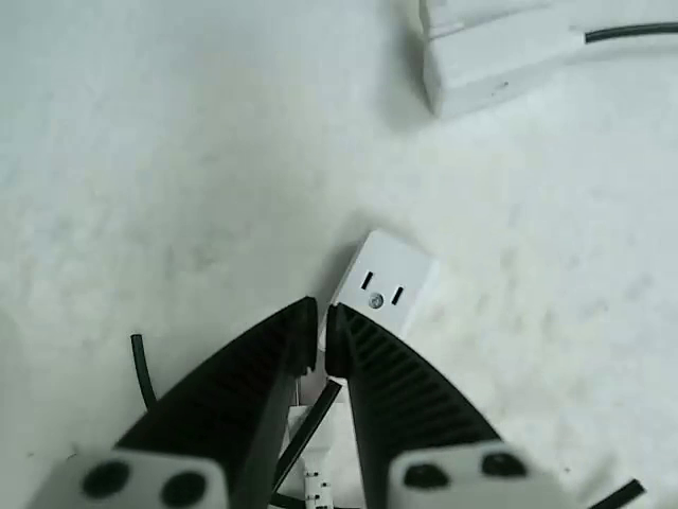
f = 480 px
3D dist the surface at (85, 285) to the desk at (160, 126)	8.2 centimeters
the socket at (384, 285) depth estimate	18.5 centimeters
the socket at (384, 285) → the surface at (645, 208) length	10.1 centimeters
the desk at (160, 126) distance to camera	23.0 centimeters
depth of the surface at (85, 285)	22.4 centimeters
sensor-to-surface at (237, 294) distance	20.8 centimeters
